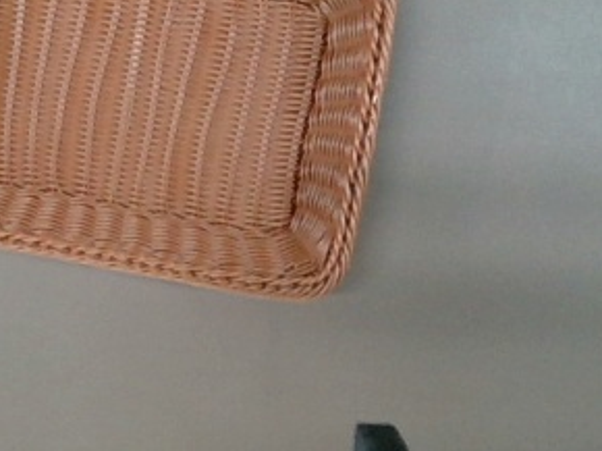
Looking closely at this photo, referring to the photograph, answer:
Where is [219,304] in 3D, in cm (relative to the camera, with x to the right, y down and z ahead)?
(-6.5, 6.1, 63.0)

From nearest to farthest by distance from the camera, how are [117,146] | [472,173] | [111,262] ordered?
[111,262], [117,146], [472,173]

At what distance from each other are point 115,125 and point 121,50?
56 millimetres

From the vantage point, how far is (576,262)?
0.67 m

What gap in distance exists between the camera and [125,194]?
60.1cm

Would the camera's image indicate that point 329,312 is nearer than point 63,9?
No

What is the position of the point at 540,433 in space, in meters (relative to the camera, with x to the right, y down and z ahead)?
(0.185, 0.162, 0.685)

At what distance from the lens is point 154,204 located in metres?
0.61

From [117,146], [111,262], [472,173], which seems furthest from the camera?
[472,173]

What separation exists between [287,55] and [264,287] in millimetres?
174

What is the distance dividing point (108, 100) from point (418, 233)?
0.846 ft

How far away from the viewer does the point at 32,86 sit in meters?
0.58

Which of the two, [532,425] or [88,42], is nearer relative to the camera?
[88,42]

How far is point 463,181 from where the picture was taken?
642 mm

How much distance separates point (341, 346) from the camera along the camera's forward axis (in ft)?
2.13

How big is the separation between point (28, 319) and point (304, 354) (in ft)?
0.71

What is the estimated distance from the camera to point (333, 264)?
0.57m

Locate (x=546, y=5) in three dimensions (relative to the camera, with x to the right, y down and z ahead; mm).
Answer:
(182, -166, 629)

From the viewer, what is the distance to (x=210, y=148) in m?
0.60

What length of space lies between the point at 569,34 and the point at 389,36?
0.544 feet

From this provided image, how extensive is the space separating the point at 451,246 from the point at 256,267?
0.532ft

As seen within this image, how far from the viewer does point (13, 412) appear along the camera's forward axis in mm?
620

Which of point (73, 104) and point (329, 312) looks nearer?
point (73, 104)
